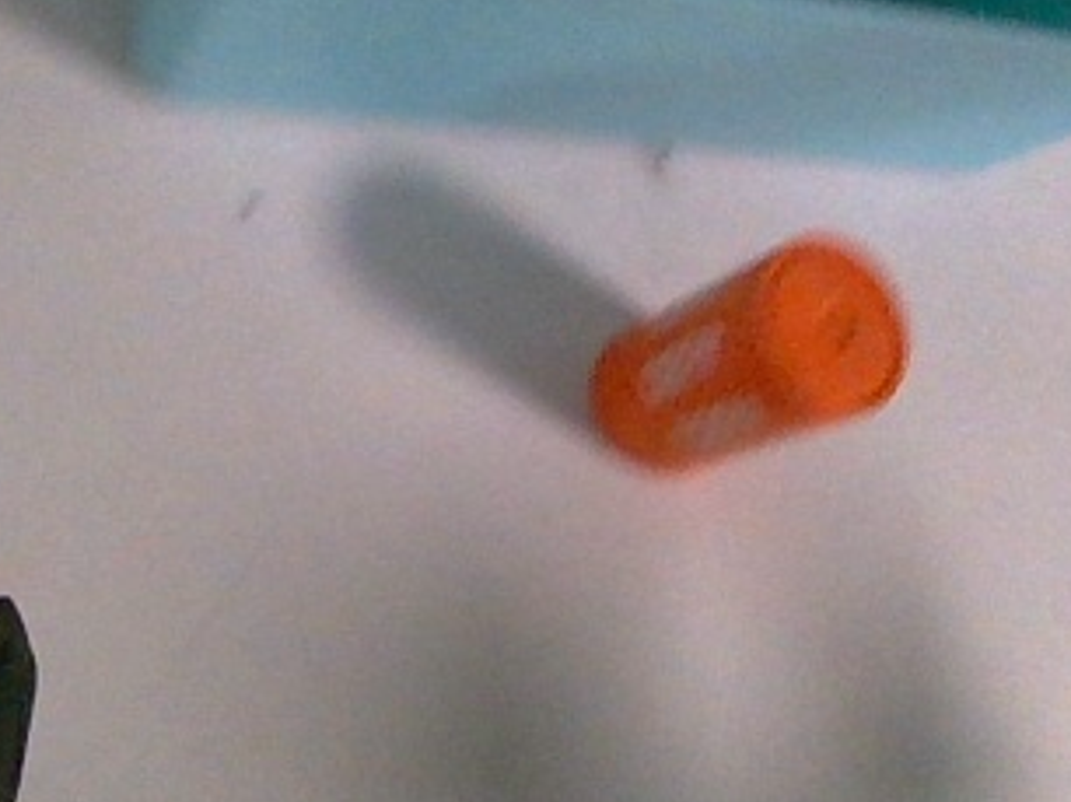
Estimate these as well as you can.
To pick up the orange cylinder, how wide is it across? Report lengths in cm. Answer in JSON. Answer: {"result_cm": 4.1}
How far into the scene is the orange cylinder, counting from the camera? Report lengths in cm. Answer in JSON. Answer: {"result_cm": 33.1}
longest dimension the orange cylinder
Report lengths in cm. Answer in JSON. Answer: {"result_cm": 8.7}
